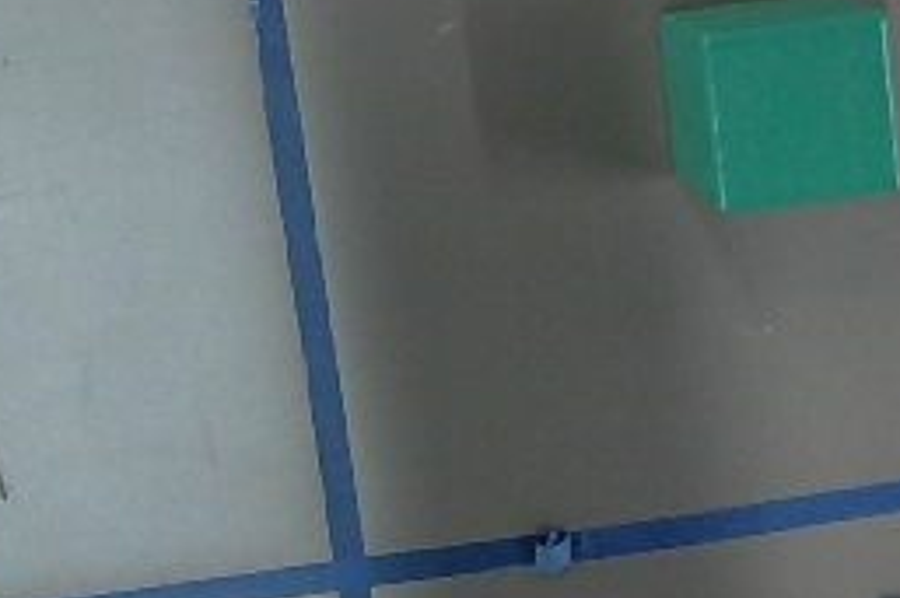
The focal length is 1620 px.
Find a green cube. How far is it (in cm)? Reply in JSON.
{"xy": [775, 89], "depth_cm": 42.4}
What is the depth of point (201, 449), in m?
0.494
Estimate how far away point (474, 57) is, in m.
0.475
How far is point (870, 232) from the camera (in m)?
0.481
